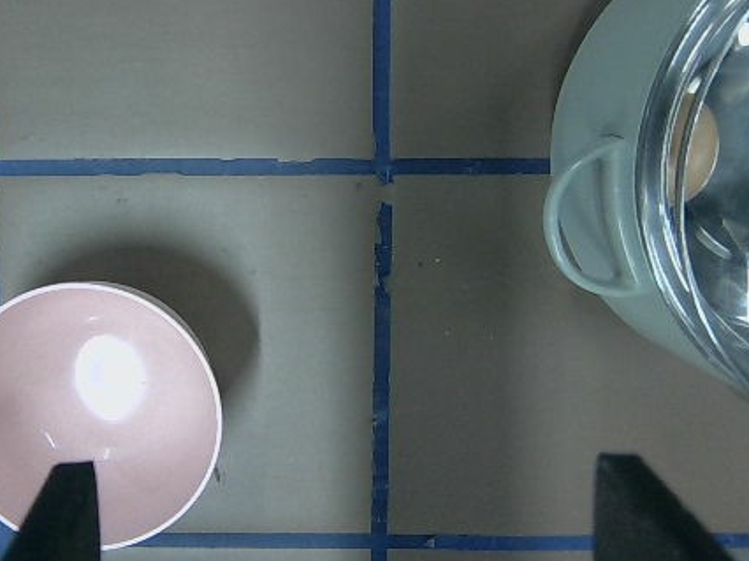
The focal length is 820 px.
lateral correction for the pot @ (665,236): Right
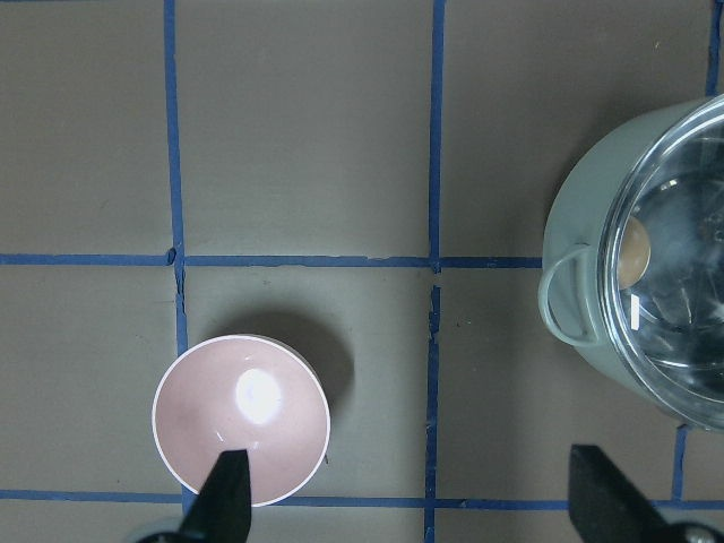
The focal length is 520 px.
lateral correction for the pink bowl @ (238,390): Left
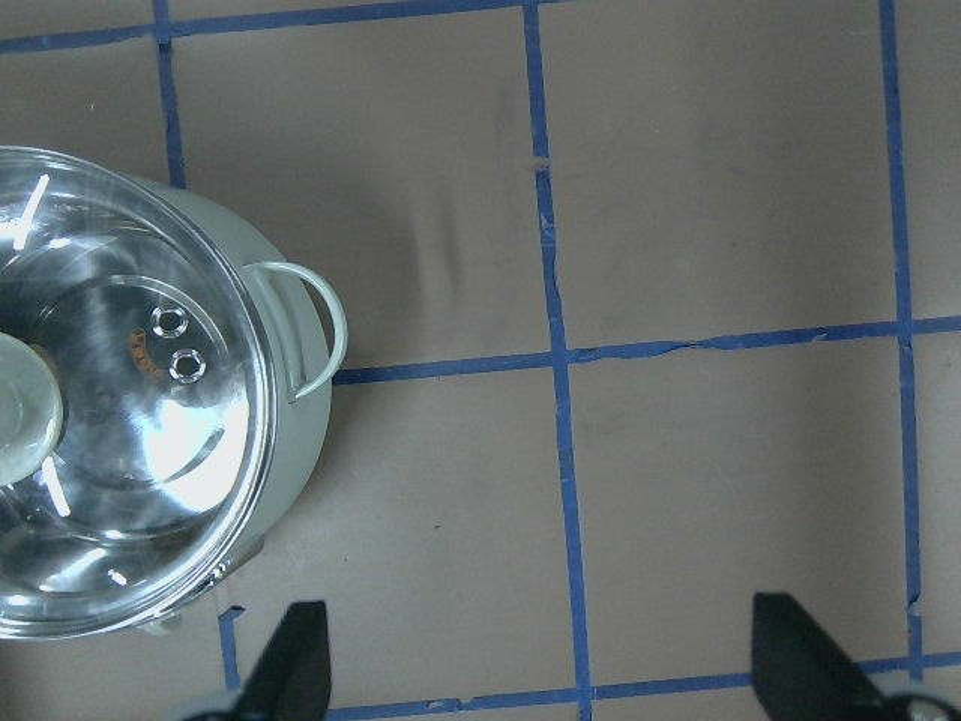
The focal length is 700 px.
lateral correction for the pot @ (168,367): Left
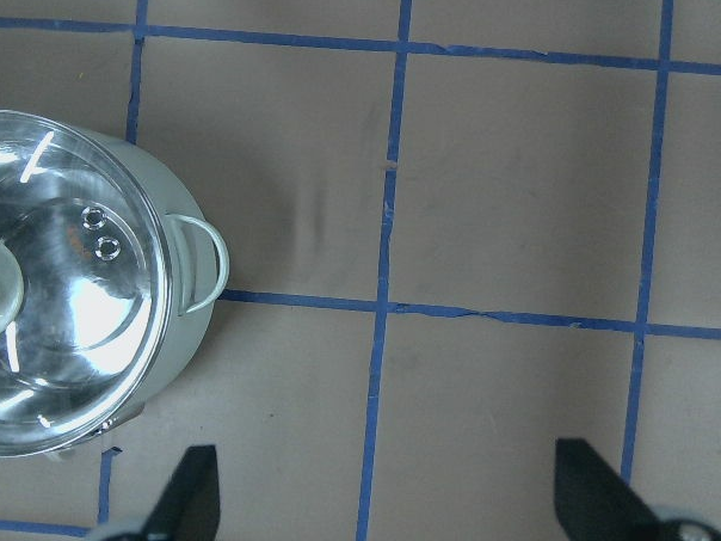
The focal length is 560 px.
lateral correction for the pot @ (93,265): Left
